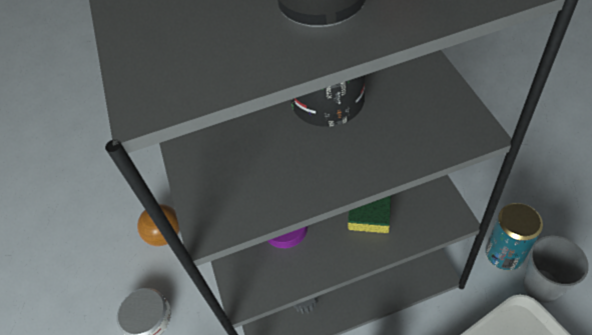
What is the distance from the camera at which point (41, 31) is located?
1415 mm

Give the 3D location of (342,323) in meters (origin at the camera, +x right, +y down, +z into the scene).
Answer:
(0.076, 0.255, 0.868)

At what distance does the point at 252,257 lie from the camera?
73.6 cm

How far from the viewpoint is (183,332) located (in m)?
0.900

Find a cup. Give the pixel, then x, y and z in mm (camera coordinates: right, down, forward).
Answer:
(554, 266), at (428, 164, 868)

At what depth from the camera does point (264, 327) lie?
0.877m

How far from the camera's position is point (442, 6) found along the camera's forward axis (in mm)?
413

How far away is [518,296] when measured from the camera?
0.835 m

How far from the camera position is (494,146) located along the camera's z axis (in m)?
0.566

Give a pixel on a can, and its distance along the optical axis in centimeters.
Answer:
[143, 315], 88.7 centimeters

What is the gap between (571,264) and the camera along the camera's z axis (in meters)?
0.831
